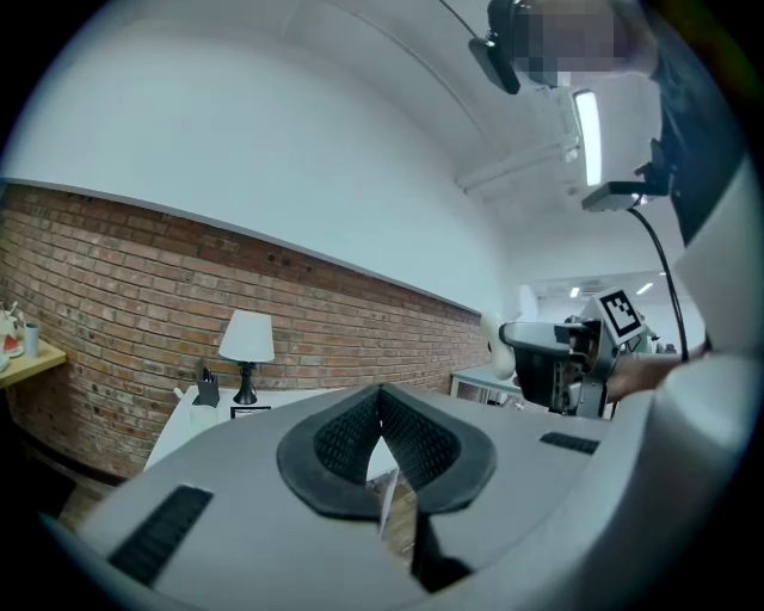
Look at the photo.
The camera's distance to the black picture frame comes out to 45 centimetres.
